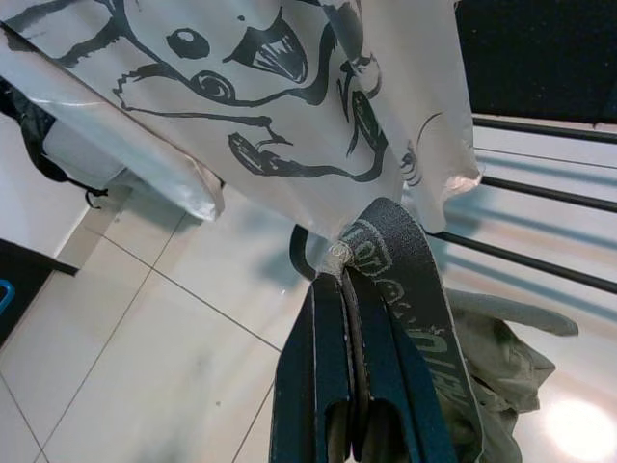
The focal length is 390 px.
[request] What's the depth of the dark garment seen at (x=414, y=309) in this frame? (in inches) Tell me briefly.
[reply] Depth: 4.5 inches.
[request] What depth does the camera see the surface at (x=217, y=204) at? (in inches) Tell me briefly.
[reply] Looks like 20.4 inches.
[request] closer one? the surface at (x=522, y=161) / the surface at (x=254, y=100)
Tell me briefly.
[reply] Should be the surface at (x=254, y=100).
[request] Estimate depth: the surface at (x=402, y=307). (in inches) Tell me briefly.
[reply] Estimated at 4.5 inches.
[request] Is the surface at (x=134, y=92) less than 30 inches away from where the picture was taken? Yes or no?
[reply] Yes.
